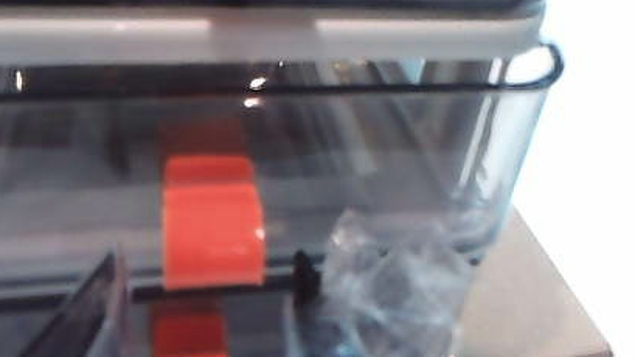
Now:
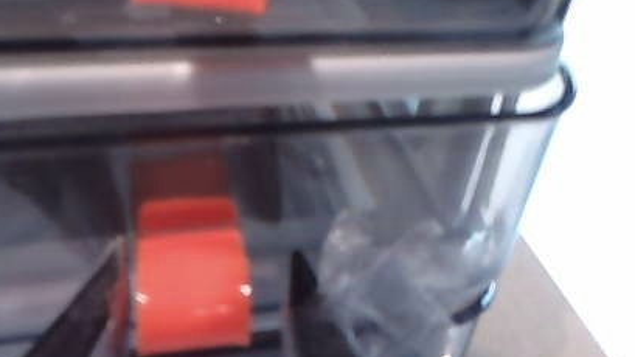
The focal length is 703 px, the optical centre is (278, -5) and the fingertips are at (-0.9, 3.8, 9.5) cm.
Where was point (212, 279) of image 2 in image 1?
[230, 224]
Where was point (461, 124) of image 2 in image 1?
[457, 93]
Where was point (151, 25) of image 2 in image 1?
out of view
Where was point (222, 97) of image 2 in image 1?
[236, 50]
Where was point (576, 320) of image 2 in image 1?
[571, 296]
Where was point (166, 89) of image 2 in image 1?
[187, 41]
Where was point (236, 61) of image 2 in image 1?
[249, 19]
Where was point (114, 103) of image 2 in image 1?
[141, 52]
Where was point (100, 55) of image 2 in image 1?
[130, 10]
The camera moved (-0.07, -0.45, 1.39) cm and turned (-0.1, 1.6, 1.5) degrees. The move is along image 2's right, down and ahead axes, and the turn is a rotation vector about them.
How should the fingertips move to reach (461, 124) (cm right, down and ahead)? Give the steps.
In image 1: (457, 93)
Lens distortion: small
Without the rotation = (457, 93) rotated by (0.1, -1.6, -1.5) degrees = (439, 87)
Parallax in y = 87 - 124 = -37 px
Pixels from centre = 87 - (-5) = 92 px
Depth = (focal length * move down - pixels from centre * move ahead) / parallax = (703 * (-0.45) - 92 * 1.39) / (-37) = (-316.35 - 127.88) / (-37) = -444.23 / (-37) = 12.0 cm
Right of the camera = (x - centre x) * depth / focal length = (461 - 278) * 12.0 / 703 = 3.1 cm
Down from the camera = (y - centre y) * depth / focal length = (124 - (-5)) * 12.0 / 703 = 2.2 cm
From the fingertips = (right, down, depth) - fingertips = (3.1, 2.2, 12.0) - (-0.9, 3.8, 9.5) = (4.0, -1.6, 2.5) cm
Between the fingers? no
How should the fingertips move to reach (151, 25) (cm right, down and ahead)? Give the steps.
In image 1: out of view, so can't triangulate
Depth ≈ 10.2 cm
Right of the camera = (x - centre x) * depth / focal length = (151 - 278) * 10.2 / 703 = -1.8 cm
Down from the camera = (y - centre y) * depth / focal length = (25 - (-5)) * 10.2 / 703 = 0.4 cm
From the fingertips = (right, down, depth) - fingertips = (-1.8, 0.4, 10.2) - (-0.9, 3.8, 9.5) = (-0.9, -3.4, 0.7) cm
Between the fingers? no
